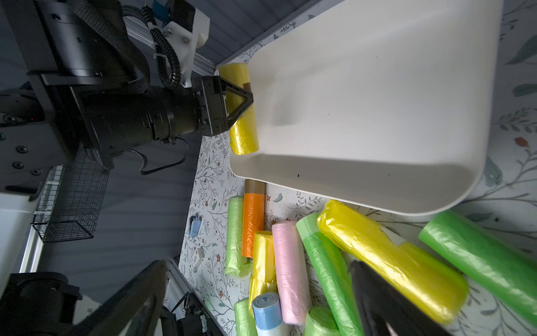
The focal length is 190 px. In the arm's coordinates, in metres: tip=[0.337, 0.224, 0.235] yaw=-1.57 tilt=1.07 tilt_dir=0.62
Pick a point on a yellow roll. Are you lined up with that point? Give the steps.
Yellow roll: pixel (431, 285)
Spot straight below the gripper: (377, 252)
Error right in the image ≈ 0.041 m
Error up in the image ≈ -0.024 m
Image right, in the arm's axes = (cos(yaw), sin(yaw)) = (cos(-1.57), sin(-1.57)) = (0.001, -1.000)
Image up, in the arm's axes = (-sin(yaw), cos(yaw)) = (1.000, 0.001)
Move = error right × image right + error up × image up = 0.041 × (0.001, -1.000) + (-0.024) × (1.000, 0.001) = (-0.024, -0.041) m
Goal = tip + move = (0.337, 0.224) + (-0.024, -0.041) = (0.313, 0.183) m
Length of the move = √((-0.024)² + (-0.041)²) = 0.048 m
Lined up (within 0.02 m)? 0.048 ≥ 0.02, so no
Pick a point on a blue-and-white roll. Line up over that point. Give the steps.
Blue-and-white roll: pixel (265, 307)
Spot straight below the gripper: (377, 252)
Error right in the image ≈ -0.159 m
Error up in the image ≈ -0.079 m
Image right, in the arm's axes = (cos(yaw), sin(yaw)) = (cos(-1.57), sin(-1.57)) = (0.001, -1.000)
Image up, in the arm's axes = (-sin(yaw), cos(yaw)) = (1.000, 0.001)
Move = error right × image right + error up × image up = -0.159 × (0.001, -1.000) + (-0.079) × (1.000, 0.001) = (-0.079, 0.159) m
Goal = tip + move = (0.337, 0.224) + (-0.079, 0.159) = (0.258, 0.383) m
Length of the move = √((-0.079)² + 0.159²) = 0.178 m
Lined up to begin with (within 0.02 m)? 0.178 ≥ 0.02, so no
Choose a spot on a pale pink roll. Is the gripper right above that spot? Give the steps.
Pale pink roll: pixel (291, 274)
Spot straight below the gripper: (377, 252)
Error right in the image ≈ -0.125 m
Error up in the image ≈ -0.037 m
Image right, in the arm's axes = (cos(yaw), sin(yaw)) = (cos(-1.57), sin(-1.57)) = (0.001, -1.000)
Image up, in the arm's axes = (-sin(yaw), cos(yaw)) = (1.000, 0.001)
Move = error right × image right + error up × image up = -0.125 × (0.001, -1.000) + (-0.037) × (1.000, 0.001) = (-0.037, 0.125) m
Goal = tip + move = (0.337, 0.224) + (-0.037, 0.125) = (0.300, 0.349) m
Length of the move = √((-0.037)² + 0.125²) = 0.130 m
Lined up (within 0.02 m)? 0.130 ≥ 0.02, so no
